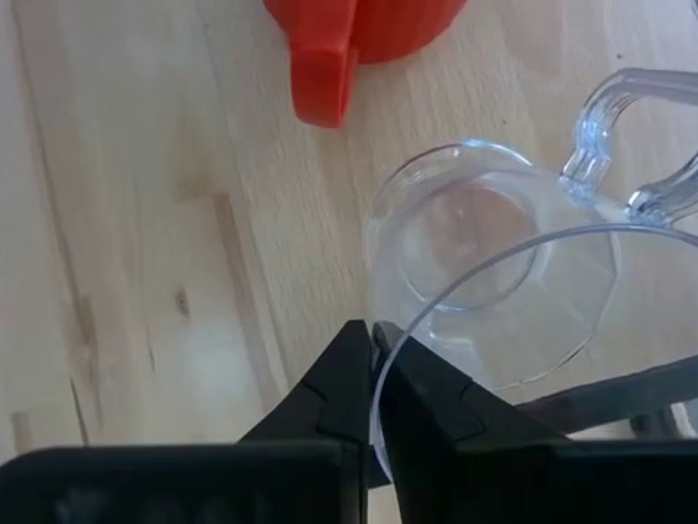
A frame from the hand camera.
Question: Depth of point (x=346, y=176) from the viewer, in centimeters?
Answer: Approximately 18 cm.

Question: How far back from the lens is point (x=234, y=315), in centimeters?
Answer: Looks like 32 cm.

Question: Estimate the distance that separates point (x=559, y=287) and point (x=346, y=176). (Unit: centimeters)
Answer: That's roughly 9 cm.

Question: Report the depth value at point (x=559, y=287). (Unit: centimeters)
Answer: Around 17 cm.

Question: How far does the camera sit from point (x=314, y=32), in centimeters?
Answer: About 11 cm from the camera.

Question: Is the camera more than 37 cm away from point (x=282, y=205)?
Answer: no

